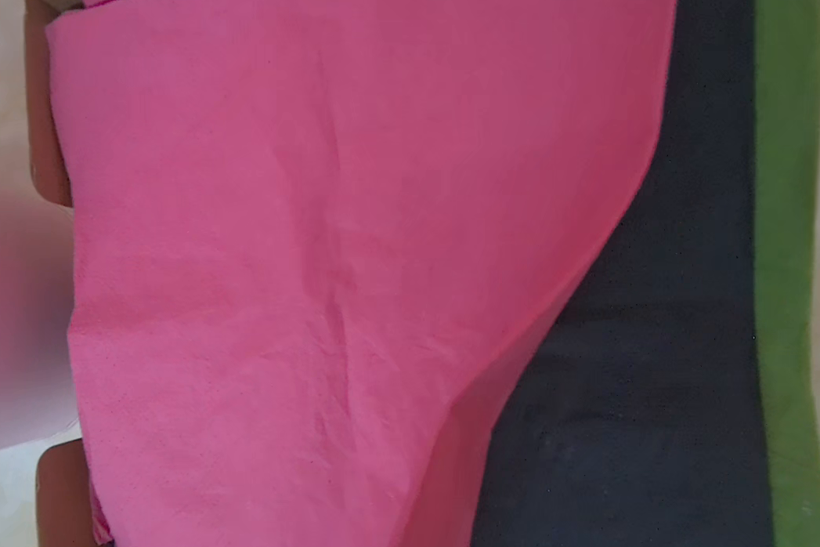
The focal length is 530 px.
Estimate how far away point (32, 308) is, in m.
0.188
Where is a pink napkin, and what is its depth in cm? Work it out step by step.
Position in the image: (359, 140)
Opposite edges: (76, 230), (565, 300)
Size in pixels = √((565 - 76)² + (300 - 230)²) = 494 px
Real size ≈ 15.7 cm
Depth = focal length · real size / size in pixels = 530 · 15.7 / 494 = 16.8 cm
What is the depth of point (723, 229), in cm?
13.3
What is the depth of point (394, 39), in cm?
15.0
